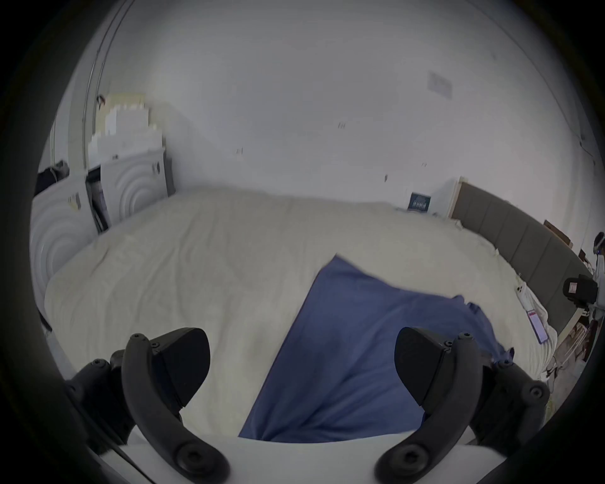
What's the depth to pixel <195, 336>?
7.4 cm

In terms of depth, which comes first from the camera: pixel <324, 270> or pixel <345, 103>?
pixel <324, 270>

What is the depth value of pixel <341, 273>?
45.1 cm

50 cm — is pixel <274, 166> closer than that to the camera?
no

how far away is pixel <279, 283> from the camera in this shot
41.4 cm

